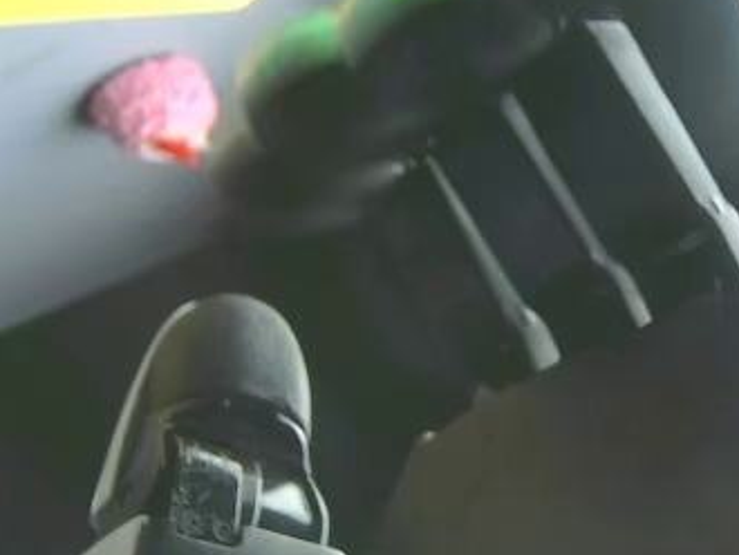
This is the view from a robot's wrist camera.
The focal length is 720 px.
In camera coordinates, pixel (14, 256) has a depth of 59.6 centimetres.
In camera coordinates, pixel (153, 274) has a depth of 80.3 centimetres.
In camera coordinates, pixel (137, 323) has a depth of 78.1 centimetres.
